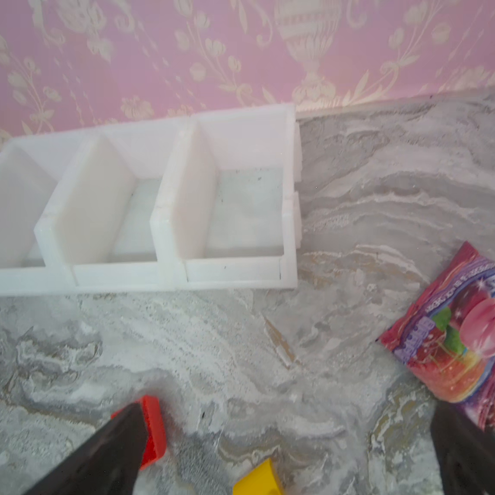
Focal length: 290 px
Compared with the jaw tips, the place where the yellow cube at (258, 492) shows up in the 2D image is lower.
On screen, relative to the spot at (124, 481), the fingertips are higher.
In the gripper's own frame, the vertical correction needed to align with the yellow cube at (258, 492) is 14.7cm down.
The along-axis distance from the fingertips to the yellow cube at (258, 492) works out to 5.1cm.
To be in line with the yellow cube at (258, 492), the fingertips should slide 1.8cm to the left.
